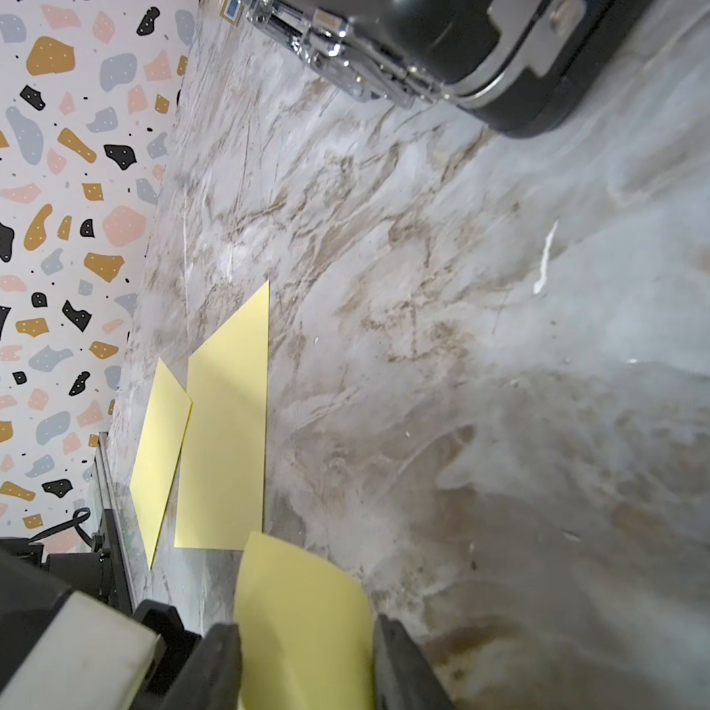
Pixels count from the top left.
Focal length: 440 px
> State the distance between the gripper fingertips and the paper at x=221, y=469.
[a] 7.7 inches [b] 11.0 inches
a
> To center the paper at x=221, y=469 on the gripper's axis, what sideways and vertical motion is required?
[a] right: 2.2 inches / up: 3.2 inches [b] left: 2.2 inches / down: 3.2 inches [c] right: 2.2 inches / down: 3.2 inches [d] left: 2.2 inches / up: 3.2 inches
b
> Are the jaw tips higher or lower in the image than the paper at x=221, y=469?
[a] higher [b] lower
b
